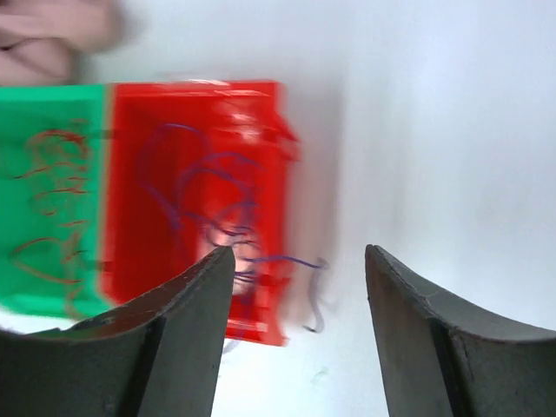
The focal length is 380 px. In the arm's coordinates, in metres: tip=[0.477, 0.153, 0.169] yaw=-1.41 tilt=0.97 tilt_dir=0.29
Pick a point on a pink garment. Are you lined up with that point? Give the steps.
Pink garment: pixel (7, 41)
Going straight down, the gripper lands at: (334, 244)
Error right in the picture ≈ -0.280 m
Error up in the picture ≈ 0.175 m
Picture right, in the arm's axes = (cos(yaw), sin(yaw)) = (cos(-1.41), sin(-1.41)) = (0.160, -0.987)
Picture up, in the arm's axes = (-sin(yaw), cos(yaw)) = (0.987, 0.160)
Move = error right · picture right + error up · picture up = -0.280 · (0.160, -0.987) + 0.175 · (0.987, 0.160) = (0.128, 0.304) m
New position = tip + move = (0.477, 0.153) + (0.128, 0.304) = (0.605, 0.457) m
Length of the move = √(0.128² + 0.304²) = 0.330 m
Lined up (within 0.02 m)? 0.330 ≥ 0.02, so no
